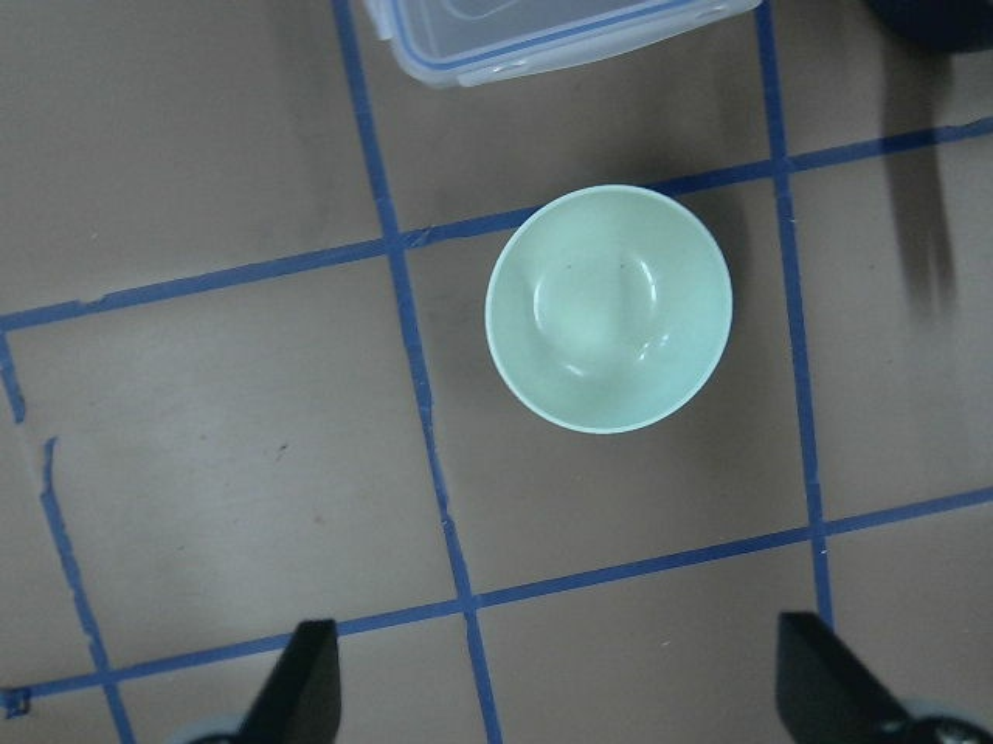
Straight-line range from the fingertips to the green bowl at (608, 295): 30.7 cm.
